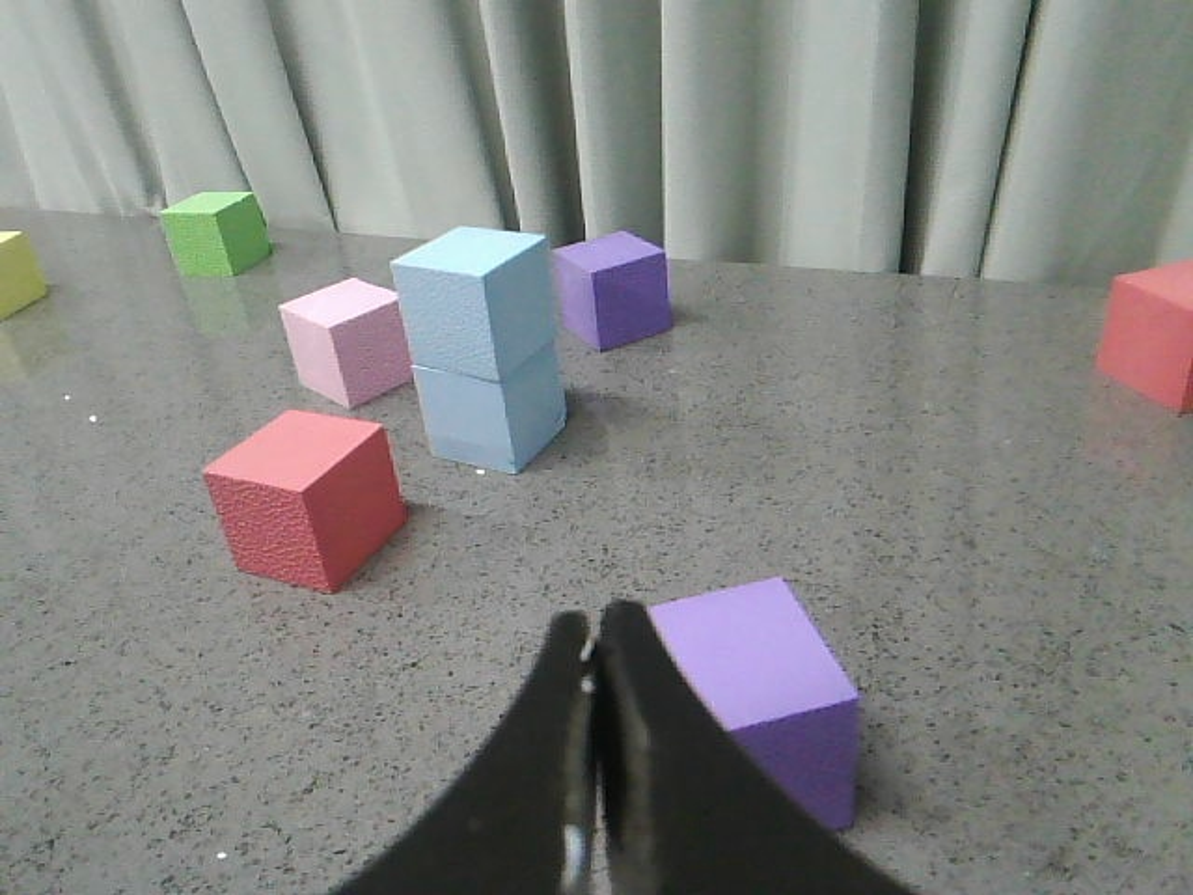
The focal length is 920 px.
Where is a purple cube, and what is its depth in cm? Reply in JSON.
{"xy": [616, 299], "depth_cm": 63.0}
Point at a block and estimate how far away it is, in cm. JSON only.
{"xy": [304, 495], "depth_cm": 41.6}
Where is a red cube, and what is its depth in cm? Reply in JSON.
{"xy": [1145, 353], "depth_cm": 51.9}
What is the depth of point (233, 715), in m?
0.382
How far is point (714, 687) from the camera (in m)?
0.290
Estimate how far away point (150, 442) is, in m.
0.592
